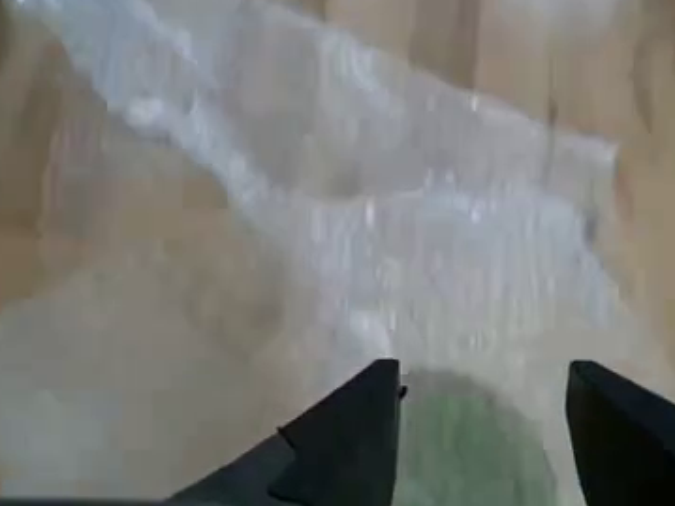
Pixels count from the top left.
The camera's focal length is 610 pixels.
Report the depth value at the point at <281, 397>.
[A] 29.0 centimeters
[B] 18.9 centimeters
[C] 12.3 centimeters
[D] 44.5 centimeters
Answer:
[A]
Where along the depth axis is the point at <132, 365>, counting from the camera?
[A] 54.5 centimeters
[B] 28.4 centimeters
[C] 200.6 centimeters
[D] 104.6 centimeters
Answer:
[B]
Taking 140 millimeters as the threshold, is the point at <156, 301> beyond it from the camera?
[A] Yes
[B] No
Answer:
[A]
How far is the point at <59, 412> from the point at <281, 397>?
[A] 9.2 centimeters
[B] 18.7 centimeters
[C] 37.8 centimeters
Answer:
[A]
